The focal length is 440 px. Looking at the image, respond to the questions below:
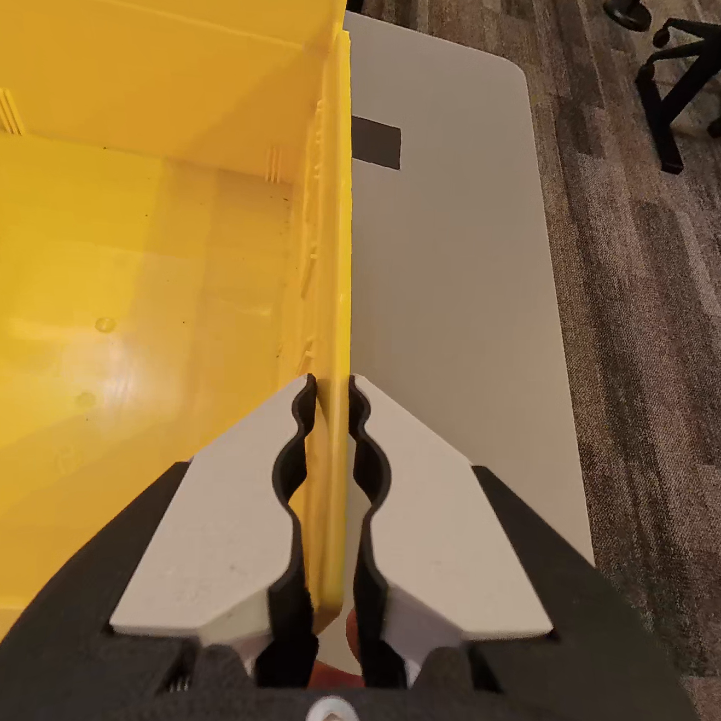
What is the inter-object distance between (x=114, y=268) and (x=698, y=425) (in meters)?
1.501

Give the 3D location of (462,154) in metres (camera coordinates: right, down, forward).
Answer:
(0.077, -0.158, 0.385)

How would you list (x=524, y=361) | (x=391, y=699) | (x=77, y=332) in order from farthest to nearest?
(x=524, y=361) > (x=77, y=332) > (x=391, y=699)

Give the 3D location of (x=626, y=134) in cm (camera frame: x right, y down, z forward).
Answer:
(102.1, -85.3, 195.7)

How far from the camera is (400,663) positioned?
164 mm

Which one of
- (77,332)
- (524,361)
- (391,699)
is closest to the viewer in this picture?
(391,699)

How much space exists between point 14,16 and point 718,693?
4.743ft

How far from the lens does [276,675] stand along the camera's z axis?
147mm

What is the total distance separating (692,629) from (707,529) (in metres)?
0.258

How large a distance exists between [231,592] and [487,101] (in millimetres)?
468

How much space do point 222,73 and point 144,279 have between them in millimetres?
119

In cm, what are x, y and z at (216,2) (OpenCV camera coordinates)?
(-7.2, -17.0, 23.7)

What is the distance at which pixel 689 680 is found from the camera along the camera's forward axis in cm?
89.9

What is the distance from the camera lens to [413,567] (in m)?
0.069

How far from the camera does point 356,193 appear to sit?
1.085 ft

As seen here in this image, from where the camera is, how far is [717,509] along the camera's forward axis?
114.6cm

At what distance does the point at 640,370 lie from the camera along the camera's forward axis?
52.18 inches

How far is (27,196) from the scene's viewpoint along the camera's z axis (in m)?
0.254

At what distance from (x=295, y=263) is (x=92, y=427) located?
0.130 m

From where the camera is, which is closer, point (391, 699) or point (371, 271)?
point (391, 699)

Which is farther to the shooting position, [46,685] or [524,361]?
[524,361]

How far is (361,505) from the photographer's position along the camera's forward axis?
0.214m
